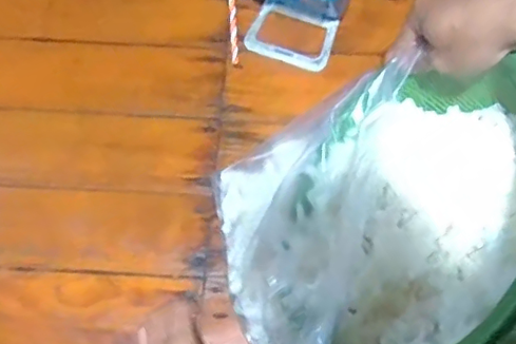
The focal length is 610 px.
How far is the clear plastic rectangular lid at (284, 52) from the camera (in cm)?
69.5
